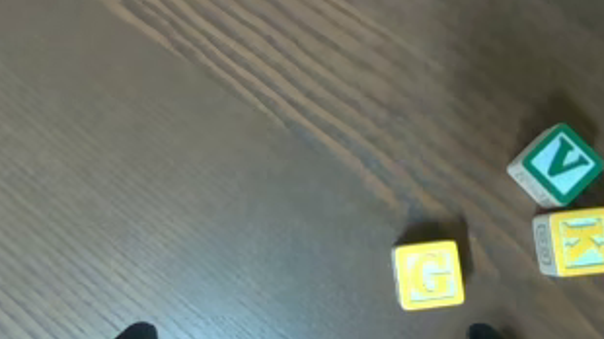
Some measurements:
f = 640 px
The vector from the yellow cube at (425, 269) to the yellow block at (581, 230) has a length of 3 in.
